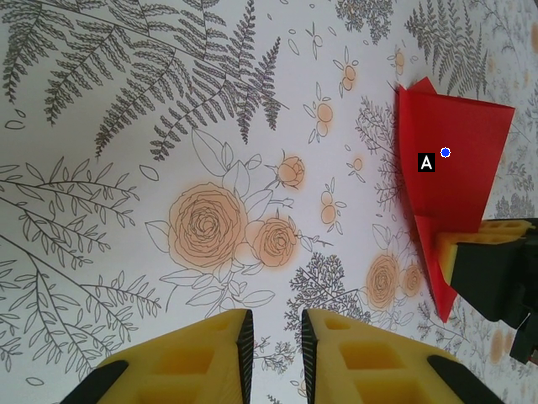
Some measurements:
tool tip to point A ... 201 mm
